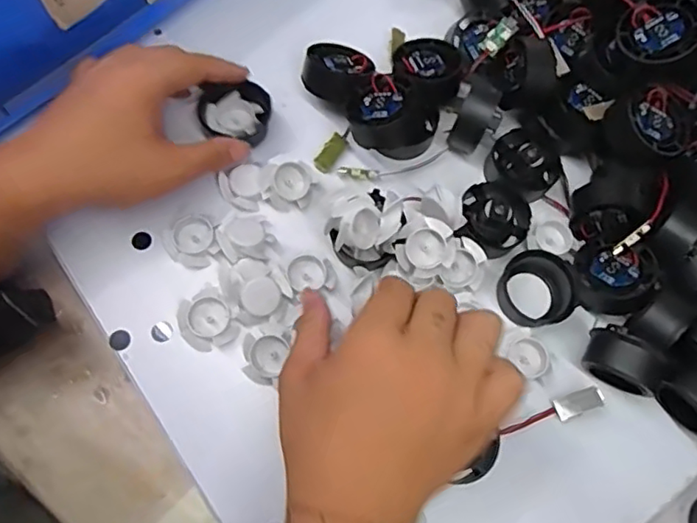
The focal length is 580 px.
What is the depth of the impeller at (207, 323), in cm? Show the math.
Edge pixels: (194, 295), (222, 346)
True size ≈ 3.9 cm
Size in pixels = √((222 - 194)² + (346 - 295)²) = 58 px
Depth = focal length · true size / size in pixels = 580 · 3.9 / 58 = 39.0 cm
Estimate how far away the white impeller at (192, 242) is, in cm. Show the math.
Edge pixels: (190, 215), (190, 269)
True size ≈ 3.9 cm
Size in pixels = 269 - 215 = 54 px
Depth = focal length · true size / size in pixels = 580 · 3.9 / 54 = 41.9 cm
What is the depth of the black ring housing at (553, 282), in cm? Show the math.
Edge pixels: (496, 289), (575, 289)
True size ≈ 5.7 cm
Size in pixels = 575 - 496 = 79 px
Depth = focal length · true size / size in pixels = 580 · 5.7 / 79 = 41.8 cm
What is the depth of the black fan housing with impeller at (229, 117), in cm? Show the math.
Edge pixels: (196, 113), (271, 113)
True size ≈ 5.5 cm
Size in pixels = 271 - 196 = 75 px
Depth = focal length · true size / size in pixels = 580 · 5.5 / 75 = 42.5 cm
